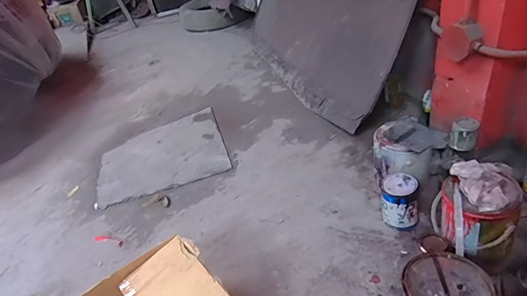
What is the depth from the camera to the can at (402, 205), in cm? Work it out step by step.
Edges: (400, 172), (400, 231)
Real span across the line of sight ≈ 17.0 cm
Span in pixels = 231 - 172 = 59 px
Focal length ≈ 360 px
Distance = focal length × real span / span in pixels = 360 × 17.0 / 59 = 103.7 cm
